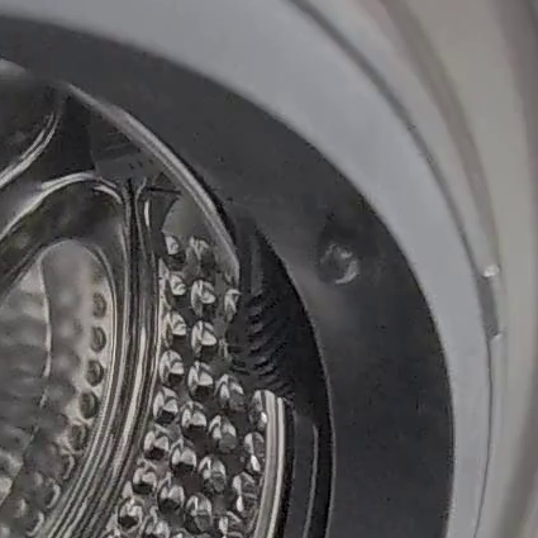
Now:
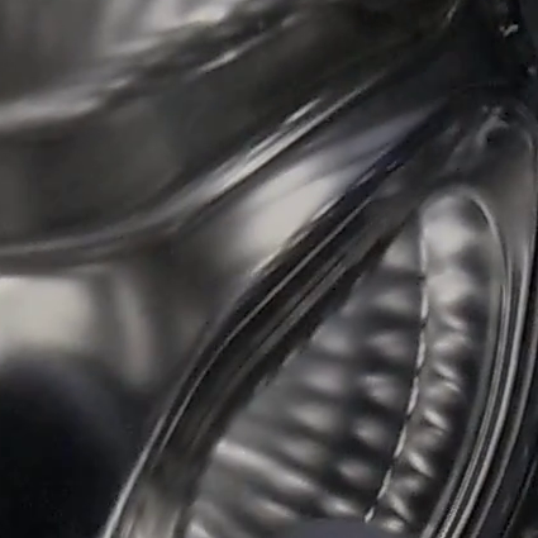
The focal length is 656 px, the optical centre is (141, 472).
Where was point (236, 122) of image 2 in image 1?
out of view
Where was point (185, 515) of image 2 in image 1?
out of view
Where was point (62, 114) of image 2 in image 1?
out of view
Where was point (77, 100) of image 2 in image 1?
out of view
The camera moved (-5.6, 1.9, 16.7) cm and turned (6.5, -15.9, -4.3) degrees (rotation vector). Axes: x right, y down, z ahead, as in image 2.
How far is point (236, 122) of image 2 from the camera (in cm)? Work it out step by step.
Same point in image 1: out of view, so can't triangulate
Depth ≈ 18.3 cm
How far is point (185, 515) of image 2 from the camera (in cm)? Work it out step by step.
Same point in image 1: out of view, so can't triangulate
Depth ≈ 21.3 cm
